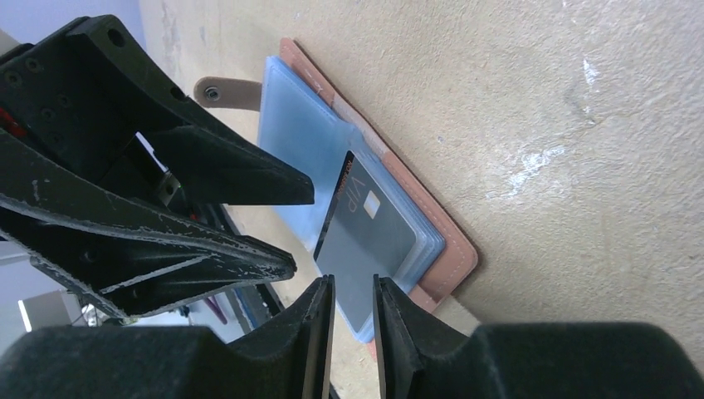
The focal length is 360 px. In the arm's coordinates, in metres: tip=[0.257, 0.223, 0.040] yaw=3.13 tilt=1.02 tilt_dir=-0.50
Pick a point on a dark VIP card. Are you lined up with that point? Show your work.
Dark VIP card: pixel (368, 237)
Going straight down, the gripper lands at: (413, 269)
Offset right in the image ≈ -0.016 m
Offset up in the image ≈ 0.013 m
Image right, in the arm's axes = (cos(yaw), sin(yaw)) = (cos(3.13), sin(3.13)) = (-1.000, 0.012)
Image up, in the arm's axes = (-sin(yaw), cos(yaw)) = (-0.012, -1.000)
Move = offset right * image right + offset up * image up = -0.016 * (-1.000, 0.012) + 0.013 * (-0.012, -1.000) = (0.016, -0.013) m
New position = tip + move = (0.257, 0.223) + (0.016, -0.013) = (0.273, 0.210) m
Length of the move = sqrt(0.016^2 + (-0.013)^2) = 0.021 m
Lined up (within 0.02 m)? 0.021 >= 0.02, so no
